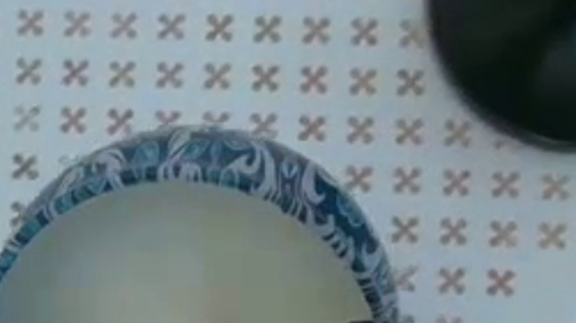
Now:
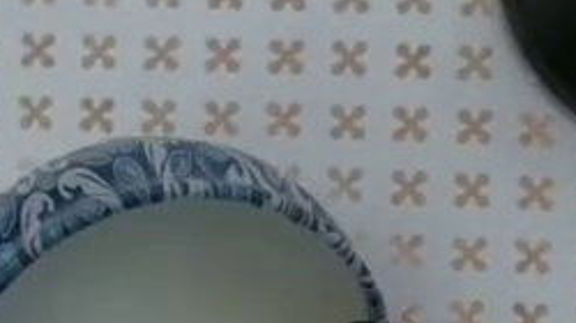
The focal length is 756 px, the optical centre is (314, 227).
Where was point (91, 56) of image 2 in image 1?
[116, 77]
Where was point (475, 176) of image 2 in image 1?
[410, 169]
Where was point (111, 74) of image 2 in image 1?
[131, 91]
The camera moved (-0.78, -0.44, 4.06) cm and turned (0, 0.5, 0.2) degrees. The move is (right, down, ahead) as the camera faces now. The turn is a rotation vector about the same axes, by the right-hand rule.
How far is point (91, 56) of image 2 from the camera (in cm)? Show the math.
Same point in image 1: (116, 77)
Lens distortion: small
Corrected for the turn = (116, 77) rotated by (0, -0.5, -0.2) degrees = (108, 77)
Parallax in y = 77 - 56 = 21 px
Pixels from centre = 77 - 227 = -150 px
Depth = (focal length * move down - pixels from centre * move ahead) / parallax = (756 * (-0.44) - (-150) * 4.06) / 21 = (-332.64 - (-609)) / 21 = 276.36 / 21 = 13.2 cm
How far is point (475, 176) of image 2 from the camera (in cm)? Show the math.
Same point in image 1: (410, 169)
Lens distortion: small
Corrected for the turn = (410, 169) rotated by (0, -0.5, -0.2) degrees = (403, 169)
Parallax in x = 403 - 475 = -72 px
Pixels from centre = 403 - 314 = 89 px
Depth = (focal length * move right - pixels from centre * move ahead) / parallax = (756 * (-0.78) - 89 * 4.06) / (-72) = (-589.68 - 361.34) / (-72) = -951.02 / (-72) = 13.2 cm
